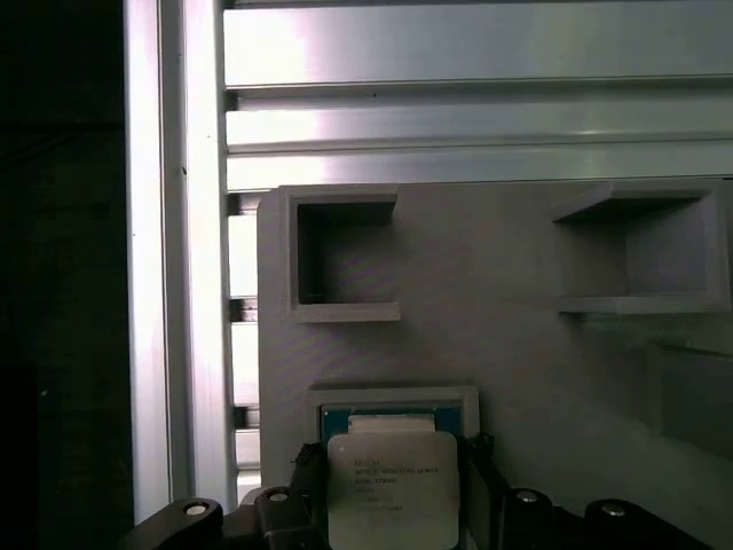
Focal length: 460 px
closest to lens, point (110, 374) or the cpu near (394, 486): cpu near (394, 486)
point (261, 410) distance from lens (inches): 6
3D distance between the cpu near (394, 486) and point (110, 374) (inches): 40
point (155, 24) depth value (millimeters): 171
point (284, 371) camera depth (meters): 0.16
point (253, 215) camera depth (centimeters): 17
